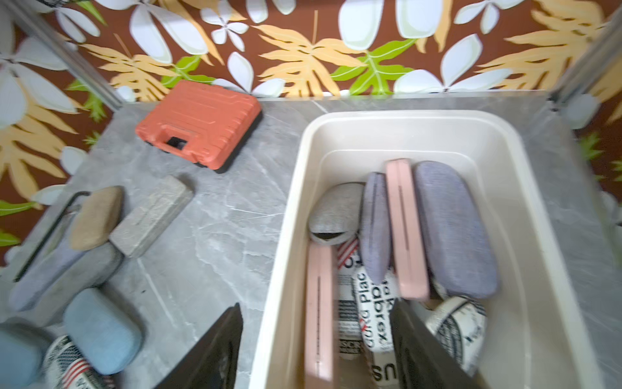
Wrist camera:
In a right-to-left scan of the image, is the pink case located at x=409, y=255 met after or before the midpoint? before
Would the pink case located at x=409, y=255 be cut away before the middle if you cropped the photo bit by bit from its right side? yes
